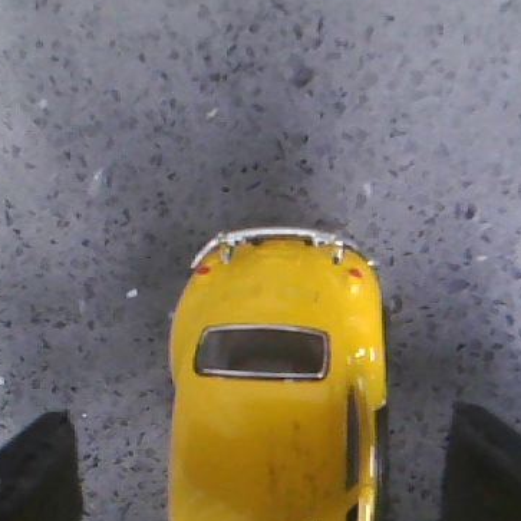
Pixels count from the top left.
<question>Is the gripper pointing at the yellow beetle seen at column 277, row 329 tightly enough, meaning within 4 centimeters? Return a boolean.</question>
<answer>true</answer>
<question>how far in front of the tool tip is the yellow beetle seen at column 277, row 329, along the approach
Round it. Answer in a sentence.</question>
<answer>For the fingertips to be even with the yellow beetle seen at column 277, row 329, the arm must advance 1 inch.</answer>
